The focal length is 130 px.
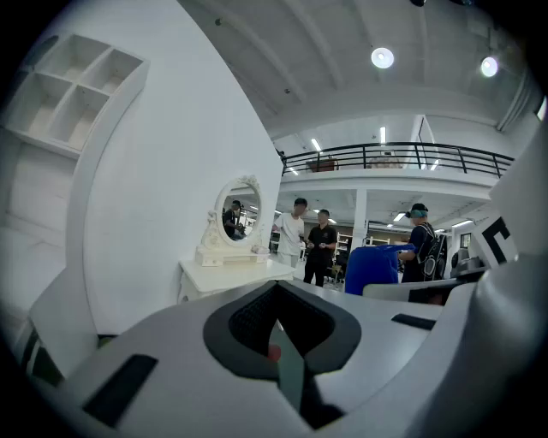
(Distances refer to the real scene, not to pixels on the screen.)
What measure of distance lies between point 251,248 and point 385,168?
294.2 centimetres

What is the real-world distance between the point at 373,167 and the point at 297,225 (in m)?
2.33

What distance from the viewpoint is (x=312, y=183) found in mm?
3286

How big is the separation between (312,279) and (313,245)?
59.6 centimetres

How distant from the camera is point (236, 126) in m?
1.04

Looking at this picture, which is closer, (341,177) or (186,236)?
(186,236)

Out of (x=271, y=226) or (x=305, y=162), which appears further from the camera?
(x=305, y=162)

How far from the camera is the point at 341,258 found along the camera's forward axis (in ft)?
9.74

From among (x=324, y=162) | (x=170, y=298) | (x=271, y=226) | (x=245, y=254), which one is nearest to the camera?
(x=170, y=298)

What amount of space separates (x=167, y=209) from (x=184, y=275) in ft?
1.50

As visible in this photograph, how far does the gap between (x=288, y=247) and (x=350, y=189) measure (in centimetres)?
200.7

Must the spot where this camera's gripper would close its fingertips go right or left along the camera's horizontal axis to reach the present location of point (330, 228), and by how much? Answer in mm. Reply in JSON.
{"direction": "right", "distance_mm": 875}

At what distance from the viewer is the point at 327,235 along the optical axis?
1.88 m

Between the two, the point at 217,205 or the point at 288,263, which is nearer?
the point at 217,205

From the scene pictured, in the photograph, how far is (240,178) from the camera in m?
1.11

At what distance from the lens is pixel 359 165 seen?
8.799 feet

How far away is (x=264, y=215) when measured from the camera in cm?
140.8

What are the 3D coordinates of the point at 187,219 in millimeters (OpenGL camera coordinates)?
(-616, -17, -814)

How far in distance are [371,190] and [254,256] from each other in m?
2.63

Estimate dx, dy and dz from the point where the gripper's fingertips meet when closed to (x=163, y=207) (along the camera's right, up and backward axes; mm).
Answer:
(-729, 116, -568)

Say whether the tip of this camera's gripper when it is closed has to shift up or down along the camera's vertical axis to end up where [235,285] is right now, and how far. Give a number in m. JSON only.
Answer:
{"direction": "down", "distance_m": 0.339}

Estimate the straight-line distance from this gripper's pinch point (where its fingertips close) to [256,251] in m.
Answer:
1.18

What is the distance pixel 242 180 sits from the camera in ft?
3.71

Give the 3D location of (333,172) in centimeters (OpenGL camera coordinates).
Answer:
(141.3, 108.2, -286.0)

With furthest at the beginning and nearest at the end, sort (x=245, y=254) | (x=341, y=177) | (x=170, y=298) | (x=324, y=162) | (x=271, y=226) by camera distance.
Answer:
(x=324, y=162) > (x=341, y=177) > (x=271, y=226) > (x=245, y=254) > (x=170, y=298)

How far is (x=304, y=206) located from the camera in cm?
190.4

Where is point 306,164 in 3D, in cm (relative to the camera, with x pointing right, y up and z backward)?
(94.2, 158.7, -367.0)
